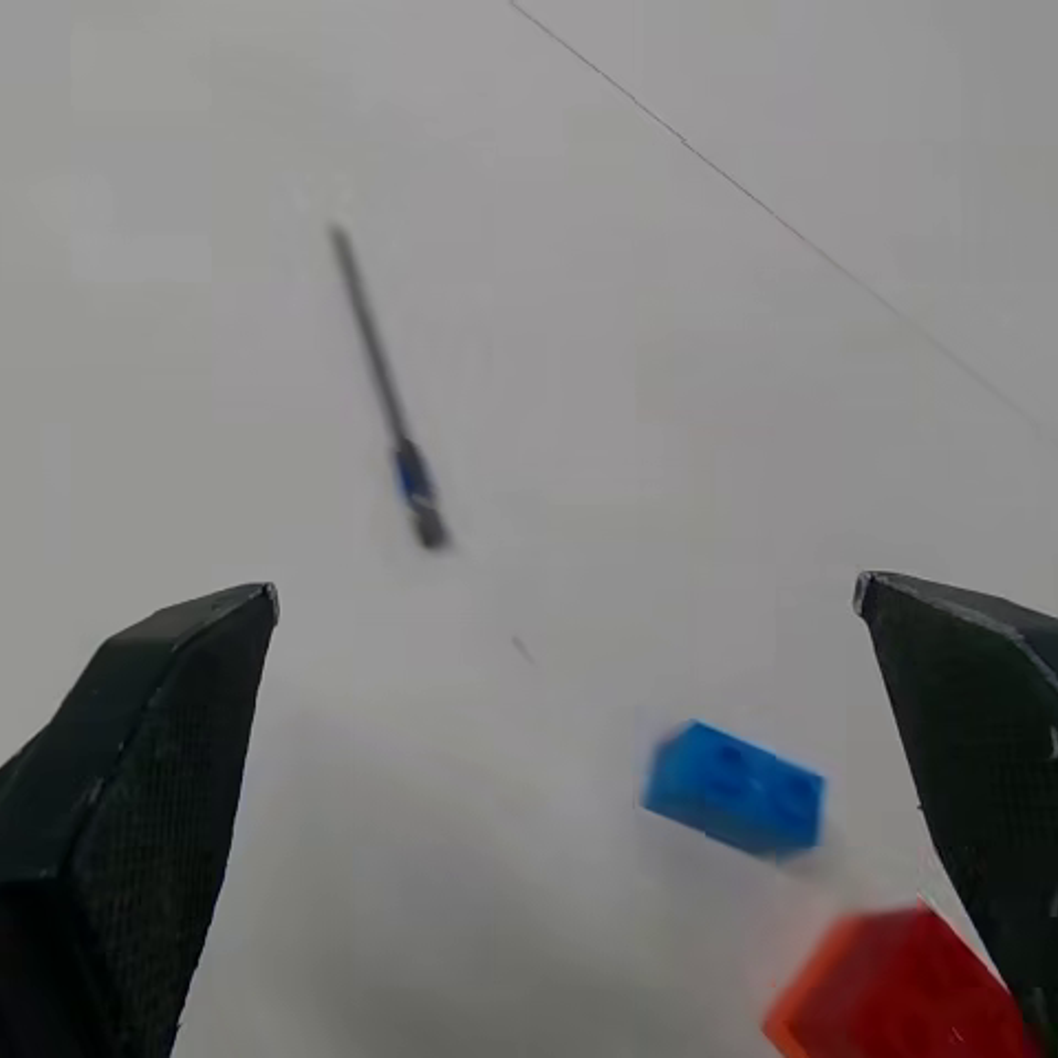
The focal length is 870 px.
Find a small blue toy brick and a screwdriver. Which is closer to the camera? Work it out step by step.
Small blue toy brick: pixel (717, 783), depth ~ 19.2 cm
Screwdriver: pixel (417, 490), depth ~ 23.1 cm
Comparison: 19.2 < 23.1
Closer to the camera: small blue toy brick
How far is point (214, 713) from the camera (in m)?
0.082
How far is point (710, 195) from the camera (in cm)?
34.8
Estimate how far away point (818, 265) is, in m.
0.350
